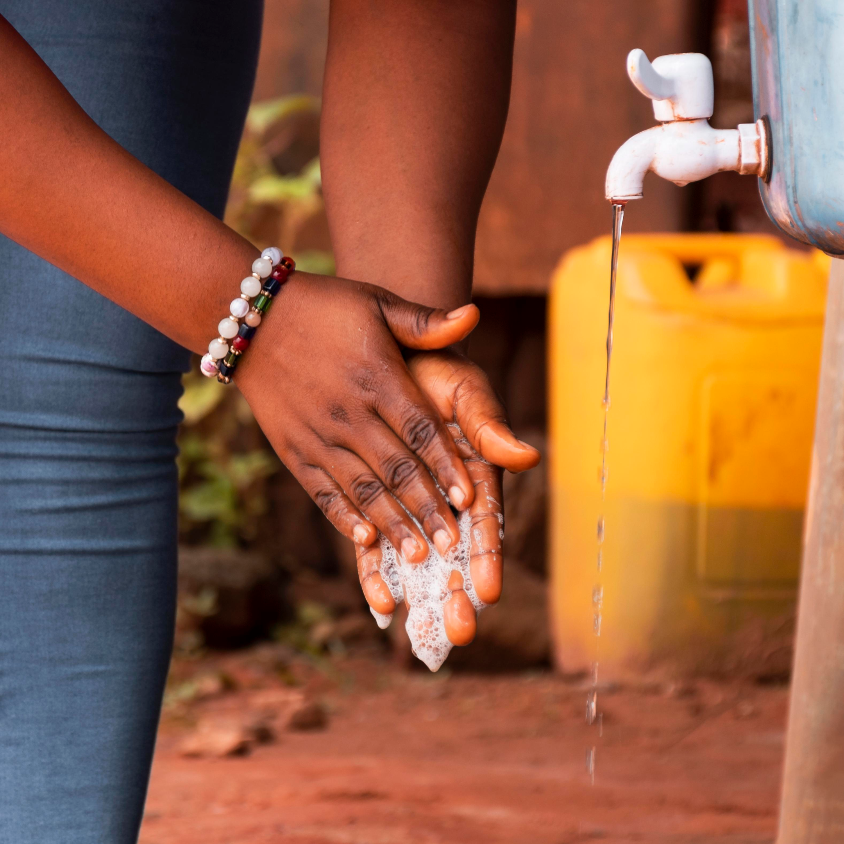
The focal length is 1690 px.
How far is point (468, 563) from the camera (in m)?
0.84
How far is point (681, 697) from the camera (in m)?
1.88
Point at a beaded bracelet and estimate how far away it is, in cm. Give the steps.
Position in the image: (251, 317)
Endpoints: (211, 376), (282, 251)
Span in the image = √((282 − 211)² + (376 − 251)²) = 144 px
Actual span ≈ 7.1 cm
Distance from the camera = focal length × actual span ÷ span in the image = 1690 × 7.1 ÷ 144 = 83.3 cm
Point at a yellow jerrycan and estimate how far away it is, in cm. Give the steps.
Position in the image: (680, 444)
Endpoints: (650, 663), (707, 235)
Span in the image = √((707 − 650)² + (663 − 235)²) = 432 px
Actual span ≈ 48.1 cm
Distance from the camera = focal length × actual span ÷ span in the image = 1690 × 48.1 ÷ 432 = 188.2 cm
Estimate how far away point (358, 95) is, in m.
0.95
